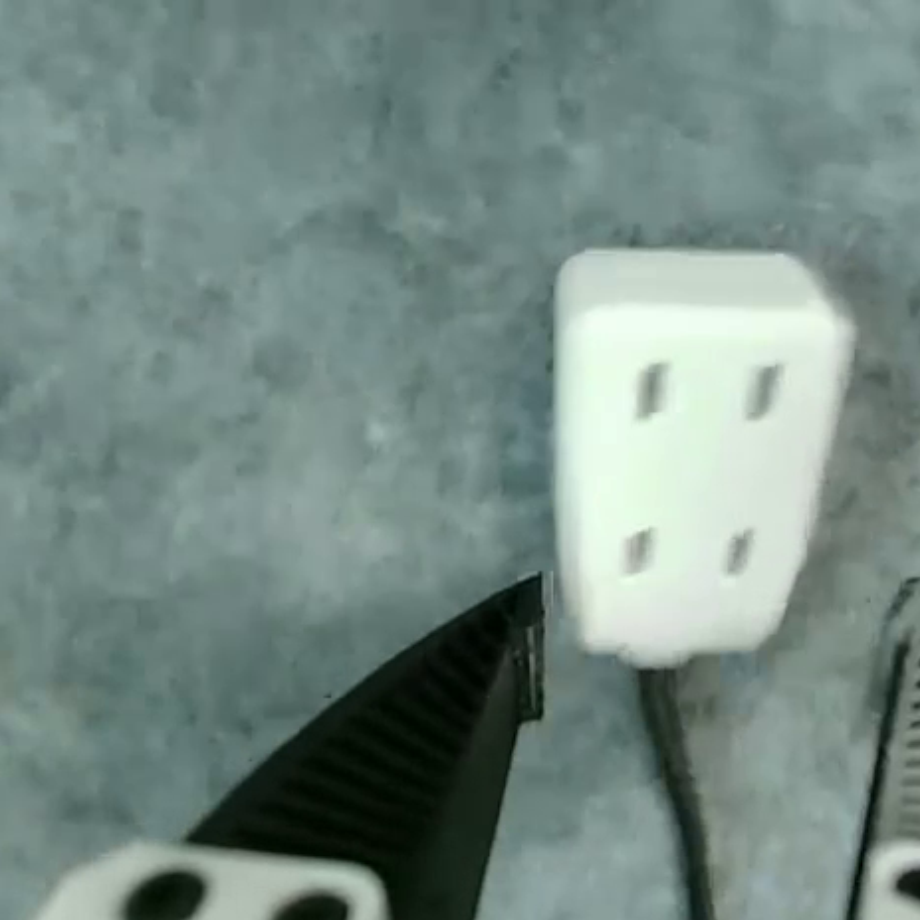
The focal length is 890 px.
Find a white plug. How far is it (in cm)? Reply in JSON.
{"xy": [700, 361], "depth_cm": 9.5}
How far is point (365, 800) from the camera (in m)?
0.09
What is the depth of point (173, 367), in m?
0.11
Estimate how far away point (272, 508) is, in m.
0.12
